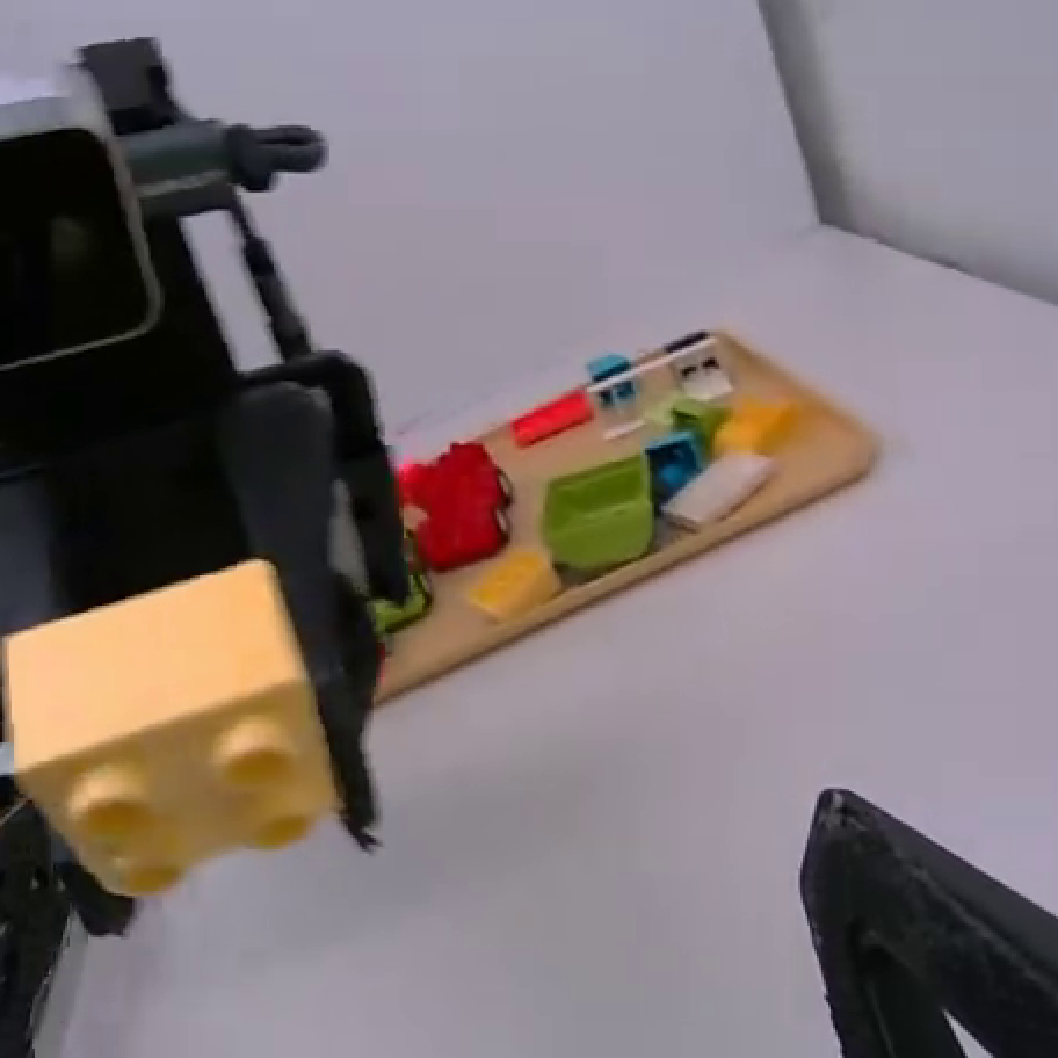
How about the small yellow block near 523,581, does it exceed 30 millimeters across?
a: Yes
b: No
=> a
